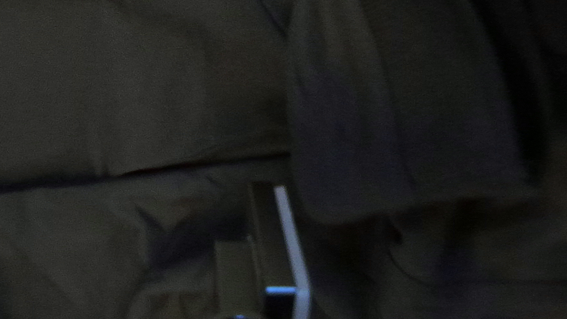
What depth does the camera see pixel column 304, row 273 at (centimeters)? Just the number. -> 11.4
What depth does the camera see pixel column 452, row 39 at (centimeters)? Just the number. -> 16.8
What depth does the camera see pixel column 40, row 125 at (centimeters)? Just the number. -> 31.7
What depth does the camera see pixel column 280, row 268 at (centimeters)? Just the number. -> 11.2
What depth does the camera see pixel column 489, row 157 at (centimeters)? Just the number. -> 16.9
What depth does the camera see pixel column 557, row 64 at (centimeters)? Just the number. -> 18.2
